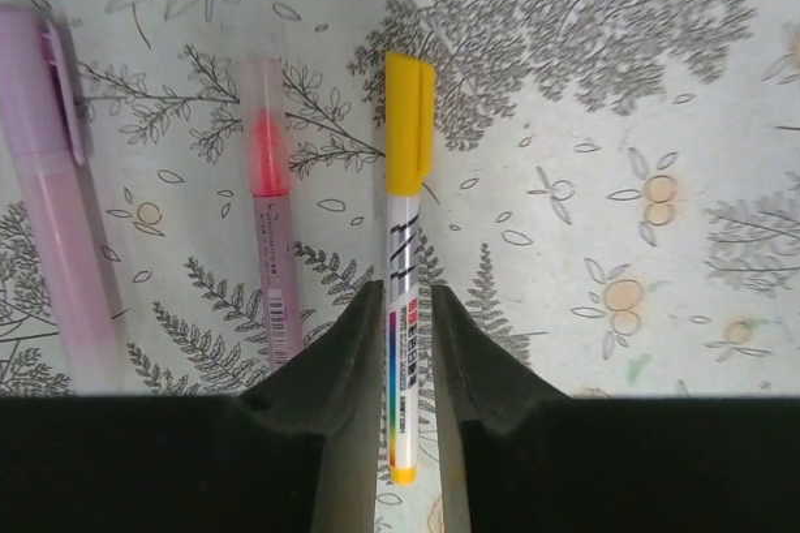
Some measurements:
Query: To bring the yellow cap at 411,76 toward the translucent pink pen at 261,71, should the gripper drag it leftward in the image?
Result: Yes.
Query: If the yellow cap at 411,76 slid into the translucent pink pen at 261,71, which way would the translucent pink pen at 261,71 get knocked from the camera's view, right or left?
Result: Left.
